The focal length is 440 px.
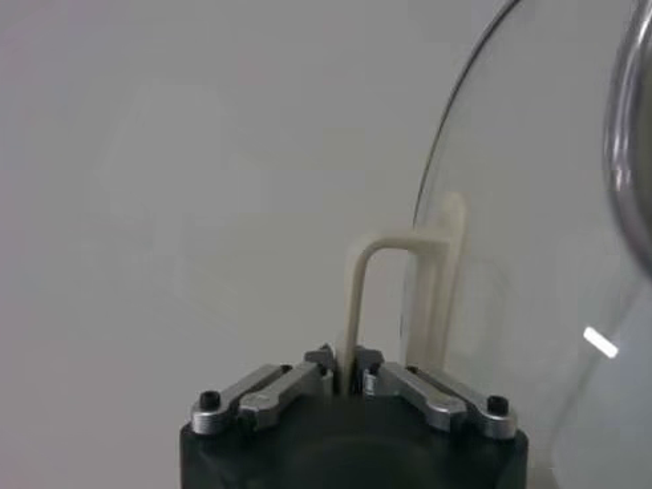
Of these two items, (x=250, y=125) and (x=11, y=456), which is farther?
(x=11, y=456)

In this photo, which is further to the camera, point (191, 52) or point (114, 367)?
point (114, 367)

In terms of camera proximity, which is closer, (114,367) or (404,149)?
(404,149)

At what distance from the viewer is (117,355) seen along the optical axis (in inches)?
19.98

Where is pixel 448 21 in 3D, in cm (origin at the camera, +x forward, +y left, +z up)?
(43.3, -12.2, 22.1)

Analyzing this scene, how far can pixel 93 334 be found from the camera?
50.4 cm

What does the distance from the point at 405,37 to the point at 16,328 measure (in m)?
0.539

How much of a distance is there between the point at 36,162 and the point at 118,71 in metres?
0.138

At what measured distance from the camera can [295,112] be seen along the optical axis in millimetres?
464

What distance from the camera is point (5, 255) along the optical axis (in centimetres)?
49.0

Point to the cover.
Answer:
(522, 281)

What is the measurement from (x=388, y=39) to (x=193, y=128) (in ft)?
0.739

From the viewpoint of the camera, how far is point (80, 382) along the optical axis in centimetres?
51.3

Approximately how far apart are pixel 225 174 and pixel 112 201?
0.129 metres

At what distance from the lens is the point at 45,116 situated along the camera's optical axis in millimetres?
474

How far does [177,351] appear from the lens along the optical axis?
508 millimetres

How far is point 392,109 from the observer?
1.493 ft

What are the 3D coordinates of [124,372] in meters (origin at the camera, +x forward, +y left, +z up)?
(0.511, 0.238, -0.151)
